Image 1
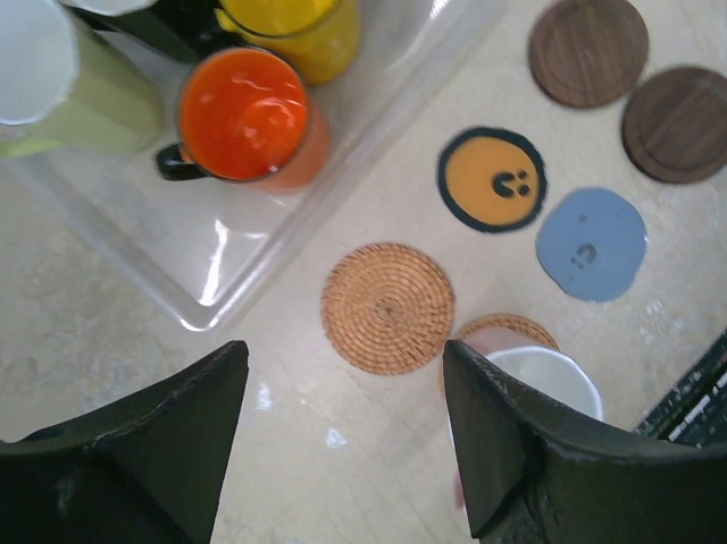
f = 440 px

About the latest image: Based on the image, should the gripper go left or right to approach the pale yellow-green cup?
left
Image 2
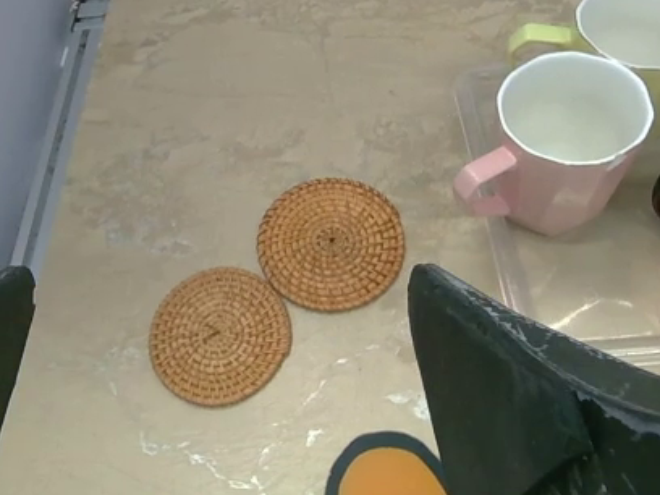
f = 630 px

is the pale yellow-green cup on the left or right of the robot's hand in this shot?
right
